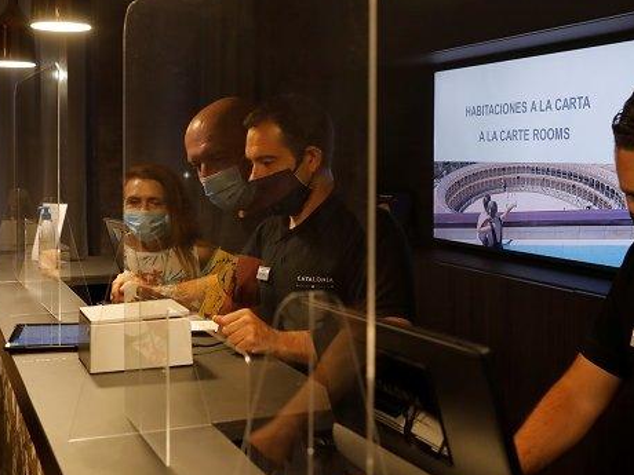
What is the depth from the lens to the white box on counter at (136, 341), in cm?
185.1
